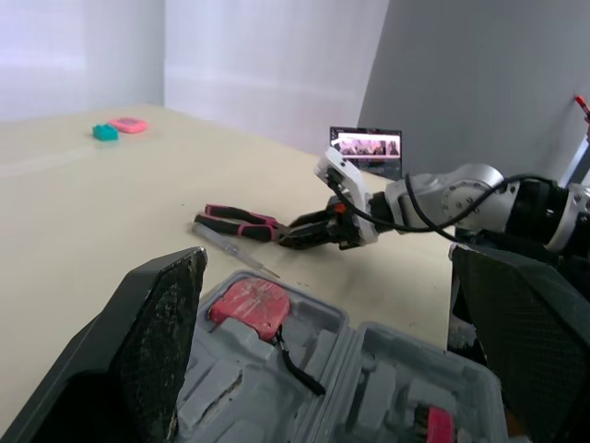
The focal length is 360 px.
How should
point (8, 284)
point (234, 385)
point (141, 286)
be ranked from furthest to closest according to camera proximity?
1. point (8, 284)
2. point (234, 385)
3. point (141, 286)

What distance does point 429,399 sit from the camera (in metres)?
0.259

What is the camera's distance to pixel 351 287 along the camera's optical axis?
1.239ft

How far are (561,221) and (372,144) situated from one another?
2.301 feet

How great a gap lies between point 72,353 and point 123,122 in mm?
750

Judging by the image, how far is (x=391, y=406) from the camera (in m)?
0.252

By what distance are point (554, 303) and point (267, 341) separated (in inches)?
9.58

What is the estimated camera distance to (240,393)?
0.237m

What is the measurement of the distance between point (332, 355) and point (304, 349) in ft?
0.073

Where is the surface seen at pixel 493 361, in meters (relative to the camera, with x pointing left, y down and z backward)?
(-0.045, 0.032, -0.083)

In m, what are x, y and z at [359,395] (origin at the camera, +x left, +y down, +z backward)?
(-0.042, 0.119, -0.252)

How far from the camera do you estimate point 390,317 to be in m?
0.346

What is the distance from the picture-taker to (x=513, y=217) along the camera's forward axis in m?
0.339

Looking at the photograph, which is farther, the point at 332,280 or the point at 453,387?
the point at 332,280

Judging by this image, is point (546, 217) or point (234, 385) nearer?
point (234, 385)

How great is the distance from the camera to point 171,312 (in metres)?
0.075

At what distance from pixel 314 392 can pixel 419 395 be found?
8.0 cm

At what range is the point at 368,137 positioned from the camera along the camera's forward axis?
3.211 ft

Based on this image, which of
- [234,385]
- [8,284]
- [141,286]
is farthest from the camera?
[8,284]

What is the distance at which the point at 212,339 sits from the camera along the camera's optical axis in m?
0.272

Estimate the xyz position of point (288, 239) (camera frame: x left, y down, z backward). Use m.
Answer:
(0.013, 0.017, -0.422)

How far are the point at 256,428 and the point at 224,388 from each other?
3.4 centimetres

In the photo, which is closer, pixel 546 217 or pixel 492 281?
pixel 492 281
